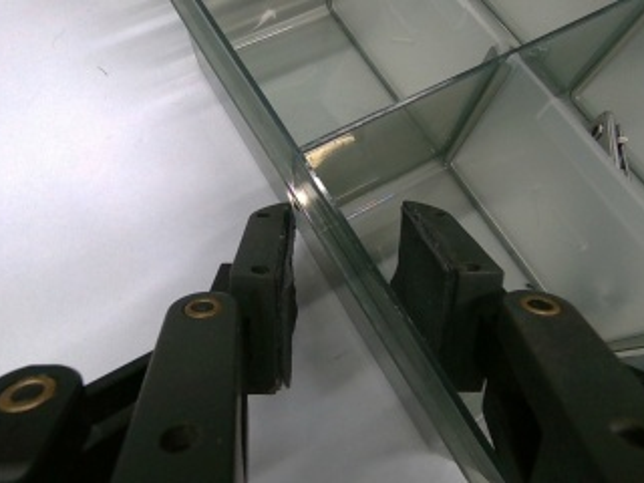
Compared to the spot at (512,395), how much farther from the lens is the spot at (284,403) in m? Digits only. 0.040
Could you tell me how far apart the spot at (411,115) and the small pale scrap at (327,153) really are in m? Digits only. 0.019
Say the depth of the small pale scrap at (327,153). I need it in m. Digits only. 0.082
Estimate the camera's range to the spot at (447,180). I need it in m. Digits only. 0.122
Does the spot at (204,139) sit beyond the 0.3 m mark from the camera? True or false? False
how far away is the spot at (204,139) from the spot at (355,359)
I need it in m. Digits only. 0.073
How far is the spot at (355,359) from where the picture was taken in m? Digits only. 0.106
